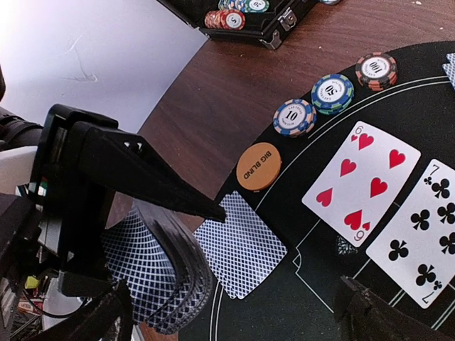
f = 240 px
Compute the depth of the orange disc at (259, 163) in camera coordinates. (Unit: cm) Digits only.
22.7
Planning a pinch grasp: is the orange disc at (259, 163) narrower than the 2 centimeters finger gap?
nope
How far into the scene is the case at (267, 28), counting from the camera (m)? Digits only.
0.266
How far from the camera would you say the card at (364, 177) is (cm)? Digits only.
16.2
